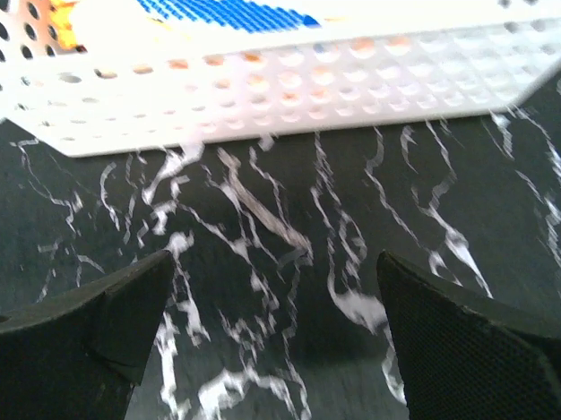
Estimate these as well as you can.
<question>Please report the distance between the lens and the blue glove at (235, 10).</question>
<answer>Looks like 17.9 cm.</answer>
<question>Under 22 cm from the camera, pixel (416, 400)?</question>
<answer>yes</answer>
<question>How much is the distance from the blue glove at (235, 10) to pixel (23, 43)?</question>
<answer>About 11.3 cm, straight-line.</answer>
<question>In three-dimensional space, how far apart are pixel (509, 223) and pixel (368, 289)?</question>
<answer>Approximately 8.8 cm.</answer>
<question>Estimate the distance from the camera to pixel (23, 43).</question>
<answer>I'd estimate 18.4 cm.</answer>
<question>I'm trying to tell which is farther from the camera, pixel (14, 91) or pixel (509, 223).</question>
<answer>Pixel (509, 223), by depth.</answer>
<question>Please tell me the depth of pixel (368, 289) as seen from the camera.</question>
<answer>That's 18.2 cm.</answer>
